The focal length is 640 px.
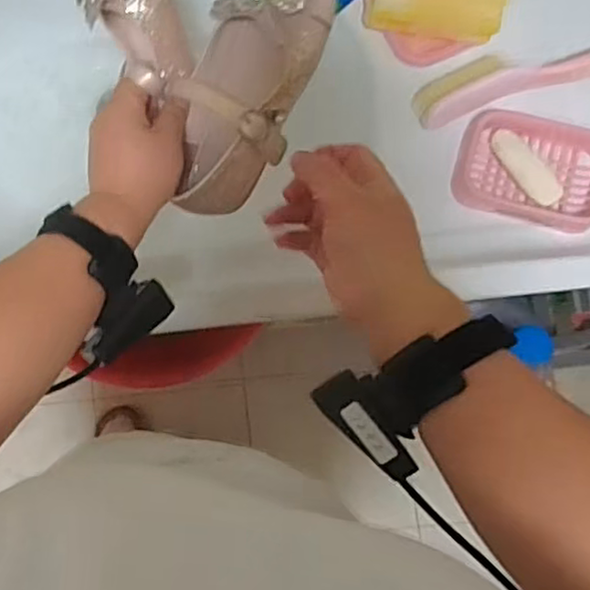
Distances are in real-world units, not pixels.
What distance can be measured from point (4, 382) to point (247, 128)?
24.3 centimetres

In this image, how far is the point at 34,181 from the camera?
0.647 m

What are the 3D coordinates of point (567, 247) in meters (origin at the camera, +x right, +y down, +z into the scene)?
(0.227, -0.044, 0.661)

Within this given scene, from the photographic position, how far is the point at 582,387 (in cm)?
133.0

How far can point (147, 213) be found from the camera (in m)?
0.425

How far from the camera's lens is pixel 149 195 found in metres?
0.422

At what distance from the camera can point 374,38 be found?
2.152ft

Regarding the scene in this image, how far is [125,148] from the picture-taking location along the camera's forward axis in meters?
0.414

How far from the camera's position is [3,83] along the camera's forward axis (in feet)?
1.994

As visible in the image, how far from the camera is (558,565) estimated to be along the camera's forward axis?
0.343 m

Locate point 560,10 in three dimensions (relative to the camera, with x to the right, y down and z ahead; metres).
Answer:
(0.239, -0.279, 0.712)

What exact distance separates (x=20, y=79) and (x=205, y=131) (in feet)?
0.887

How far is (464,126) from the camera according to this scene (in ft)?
2.134

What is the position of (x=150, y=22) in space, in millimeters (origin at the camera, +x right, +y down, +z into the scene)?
(-108, -195, 445)
